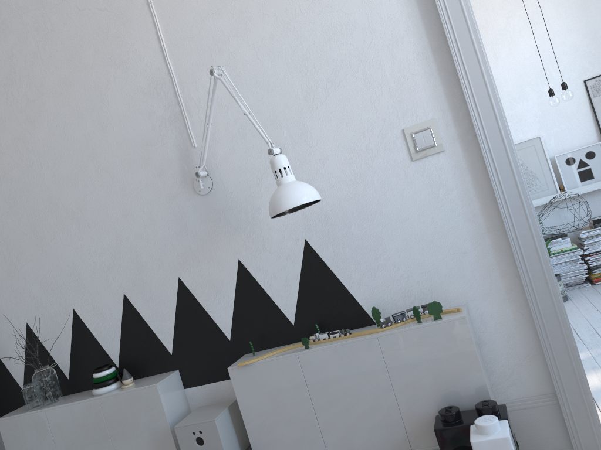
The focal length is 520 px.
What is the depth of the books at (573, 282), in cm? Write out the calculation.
Edge pixels: (564, 283), (585, 280)
True size ≈ 17.2 cm
Apparent size = √((585 - 564)² + (283 - 280)²) = 21 px
Depth = focal length · true size / apparent size = 520 · 17.2 / 21 = 425.9 cm
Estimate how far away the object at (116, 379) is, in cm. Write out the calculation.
Edge pixels: (92, 390), (133, 379)
True size ≈ 20.4 cm
Apparent size = √((133 - 92)² + (390 - 379)²) = 42 px
Depth = focal length · true size / apparent size = 520 · 20.4 / 42 = 252.6 cm
